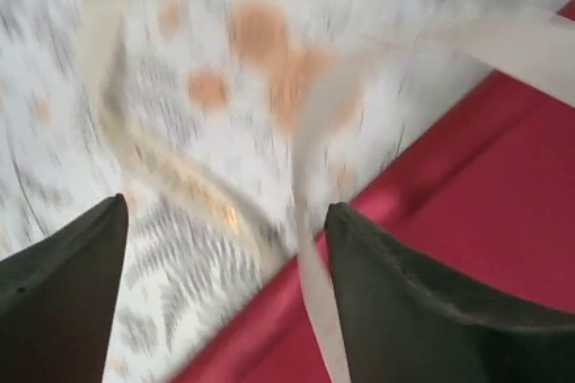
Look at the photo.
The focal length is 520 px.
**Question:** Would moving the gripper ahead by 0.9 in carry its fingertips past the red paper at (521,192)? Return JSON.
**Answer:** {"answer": false}

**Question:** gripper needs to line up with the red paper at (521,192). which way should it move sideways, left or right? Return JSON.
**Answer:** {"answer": "right"}

